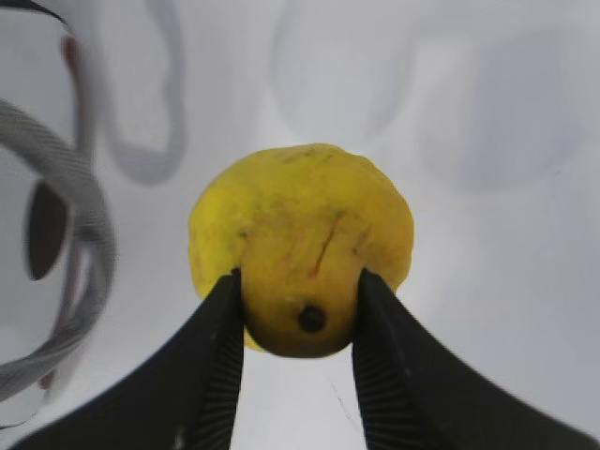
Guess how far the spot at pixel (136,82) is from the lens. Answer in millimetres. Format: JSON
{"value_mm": 272}
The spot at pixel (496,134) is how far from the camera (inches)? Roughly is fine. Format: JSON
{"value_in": 10}
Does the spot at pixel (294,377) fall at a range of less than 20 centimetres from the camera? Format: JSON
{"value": false}
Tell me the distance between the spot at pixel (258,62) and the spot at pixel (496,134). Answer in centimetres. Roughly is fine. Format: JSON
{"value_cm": 13}
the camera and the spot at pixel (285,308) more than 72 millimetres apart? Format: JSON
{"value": true}
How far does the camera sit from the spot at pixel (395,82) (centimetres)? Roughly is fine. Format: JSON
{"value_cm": 25}
